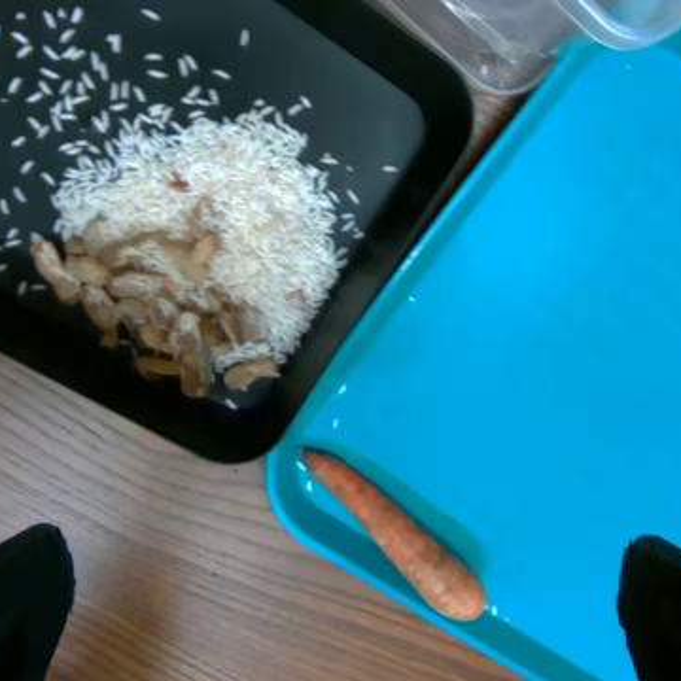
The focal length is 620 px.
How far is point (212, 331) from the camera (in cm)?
26.9
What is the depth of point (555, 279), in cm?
29.7
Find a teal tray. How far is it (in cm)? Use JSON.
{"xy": [642, 360], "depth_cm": 31.2}
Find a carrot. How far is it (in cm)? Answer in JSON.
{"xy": [445, 583], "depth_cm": 30.2}
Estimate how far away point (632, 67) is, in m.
0.28
